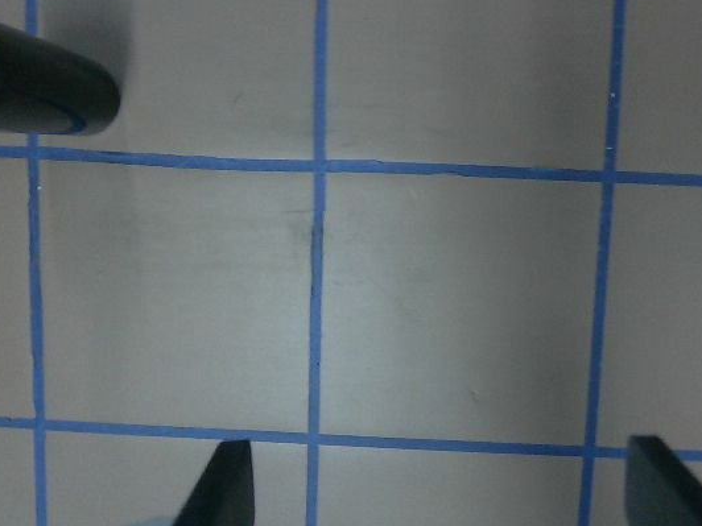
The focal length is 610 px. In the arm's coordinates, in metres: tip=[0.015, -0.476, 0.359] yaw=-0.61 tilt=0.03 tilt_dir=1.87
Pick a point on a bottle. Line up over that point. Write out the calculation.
Bottle: pixel (24, 86)
Going straight down, the gripper lands at: (412, 264)
Gap right in the image ≈ -0.245 m
Gap up in the image ≈ 0.132 m
Image right, in the arm's axes = (cos(yaw), sin(yaw)) = (cos(-0.61), sin(-0.61)) = (0.820, -0.573)
Image up, in the arm's axes = (-sin(yaw), cos(yaw)) = (0.573, 0.820)
Move = gap right * image right + gap up * image up = -0.245 * (0.820, -0.573) + 0.132 * (0.573, 0.820) = (-0.125, 0.249) m
Target = tip + move = (0.015, -0.476) + (-0.125, 0.249) = (-0.110, -0.227) m
Length of the move = sqrt((-0.125)^2 + 0.249^2) = 0.279 m
Already lined up (within 0.02 m)? 0.279 >= 0.02, so no
